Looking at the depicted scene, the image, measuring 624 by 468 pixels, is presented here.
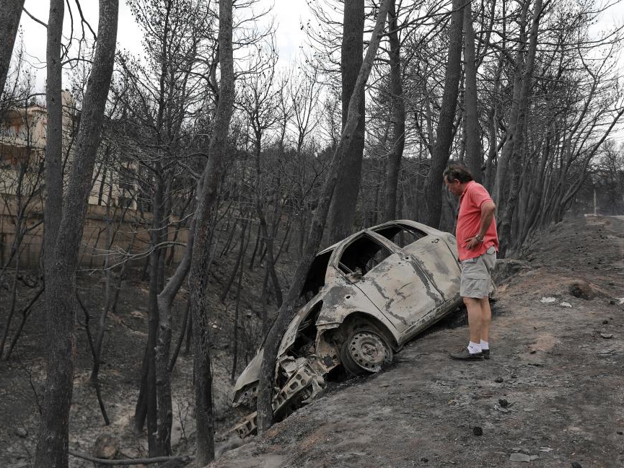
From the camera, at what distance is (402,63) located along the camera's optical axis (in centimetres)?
1171

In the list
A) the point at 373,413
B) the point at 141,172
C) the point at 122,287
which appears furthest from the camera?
the point at 122,287

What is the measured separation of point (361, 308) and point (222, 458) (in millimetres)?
2282

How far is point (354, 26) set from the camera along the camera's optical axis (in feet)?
32.7

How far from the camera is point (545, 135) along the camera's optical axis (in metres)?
22.0

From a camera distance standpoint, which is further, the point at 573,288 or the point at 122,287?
the point at 122,287

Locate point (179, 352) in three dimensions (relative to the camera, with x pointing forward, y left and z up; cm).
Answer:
(1942, 455, -408)

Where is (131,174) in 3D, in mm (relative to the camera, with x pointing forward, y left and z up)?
(15104, 4833, 1604)

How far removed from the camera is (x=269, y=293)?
26460 millimetres

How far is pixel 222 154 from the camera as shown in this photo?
708 centimetres

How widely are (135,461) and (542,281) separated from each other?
7.16m

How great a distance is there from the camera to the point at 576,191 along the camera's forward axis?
30.1 m

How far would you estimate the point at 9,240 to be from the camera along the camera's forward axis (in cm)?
2160

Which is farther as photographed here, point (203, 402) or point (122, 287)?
point (122, 287)

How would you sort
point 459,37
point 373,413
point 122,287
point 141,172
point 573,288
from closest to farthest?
point 373,413 < point 573,288 < point 459,37 < point 141,172 < point 122,287

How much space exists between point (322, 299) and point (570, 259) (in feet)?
29.0

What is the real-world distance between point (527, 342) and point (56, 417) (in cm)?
557

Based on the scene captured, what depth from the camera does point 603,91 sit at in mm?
23414

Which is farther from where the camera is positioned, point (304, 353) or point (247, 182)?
point (247, 182)

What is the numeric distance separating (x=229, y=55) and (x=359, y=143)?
365 cm

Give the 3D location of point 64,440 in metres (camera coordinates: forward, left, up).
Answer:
(6.61, 2.90, -2.42)

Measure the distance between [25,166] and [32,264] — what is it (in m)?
7.25

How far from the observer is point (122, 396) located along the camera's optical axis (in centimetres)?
1621
